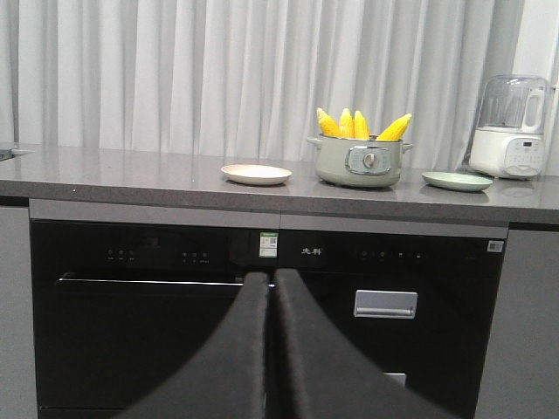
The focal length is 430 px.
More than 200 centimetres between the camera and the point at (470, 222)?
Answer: Nope
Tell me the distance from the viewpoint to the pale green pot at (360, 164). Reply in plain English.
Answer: About 111 centimetres.
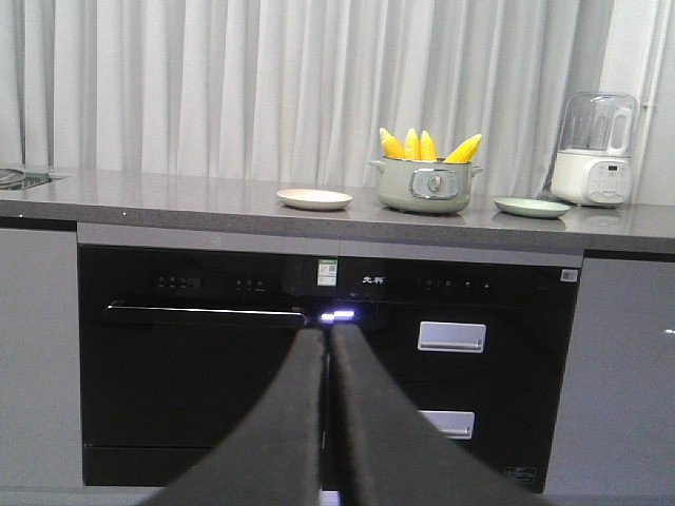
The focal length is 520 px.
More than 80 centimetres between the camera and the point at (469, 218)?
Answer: Yep
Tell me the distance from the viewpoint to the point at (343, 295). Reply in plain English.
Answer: About 122 centimetres.
